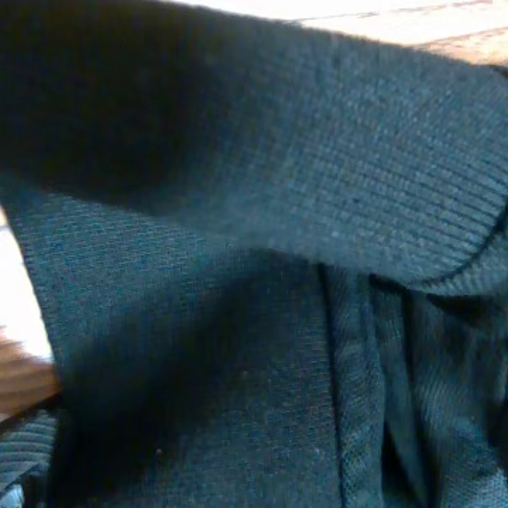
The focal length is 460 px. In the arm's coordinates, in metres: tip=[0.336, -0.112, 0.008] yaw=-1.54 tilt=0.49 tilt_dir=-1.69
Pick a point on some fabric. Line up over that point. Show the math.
Fabric: at (340, 220)
Spot straight below the gripper: (286, 417)
Gap right in the picture ≈ 0.004 m
Gap up in the picture ≈ 0.049 m
Picture right, in the arm's axes = (cos(yaw), sin(yaw)) = (cos(-1.54), sin(-1.54)) = (0.031, -1.000)
Picture up, in the arm's axes = (-sin(yaw), cos(yaw)) = (1.000, 0.031)
Move = gap right × picture right + gap up × picture up = 0.004 × (0.031, -1.000) + 0.049 × (1.000, 0.031) = (0.049, -0.002) m
New position = tip + move = (0.336, -0.112) + (0.049, -0.002) = (0.385, -0.114) m
Distance to move = √(0.049² + (-0.002)²) = 0.049 m
Lined up before the move (within 0.02 m)? 0.049 ≥ 0.02, so no
